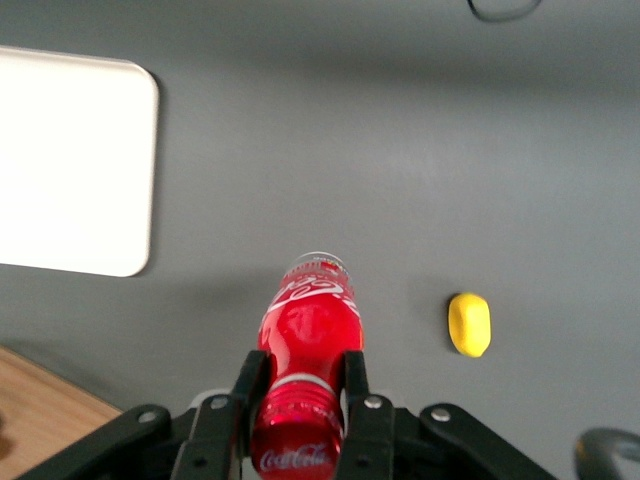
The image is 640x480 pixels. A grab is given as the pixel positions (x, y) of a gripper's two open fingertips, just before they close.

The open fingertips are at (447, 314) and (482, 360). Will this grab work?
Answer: No

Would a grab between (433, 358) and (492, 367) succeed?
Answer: No

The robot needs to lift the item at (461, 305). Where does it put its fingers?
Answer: [[436, 335], [498, 311]]

